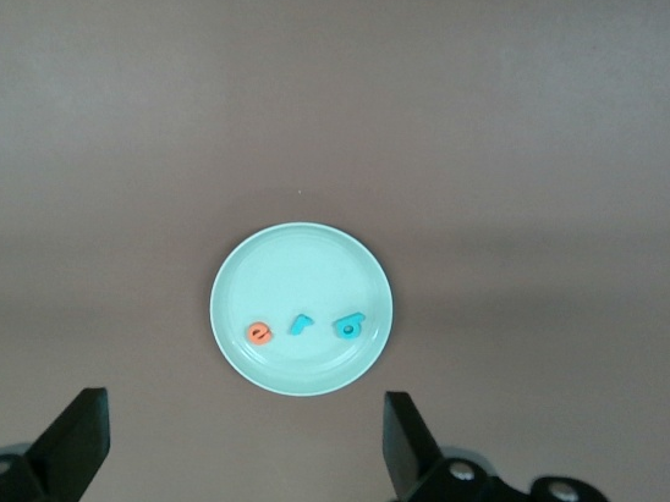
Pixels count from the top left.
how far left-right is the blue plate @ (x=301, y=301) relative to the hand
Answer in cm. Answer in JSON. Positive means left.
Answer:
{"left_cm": -3.6}
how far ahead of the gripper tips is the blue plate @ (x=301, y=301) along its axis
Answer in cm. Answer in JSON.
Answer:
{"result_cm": 36.3}
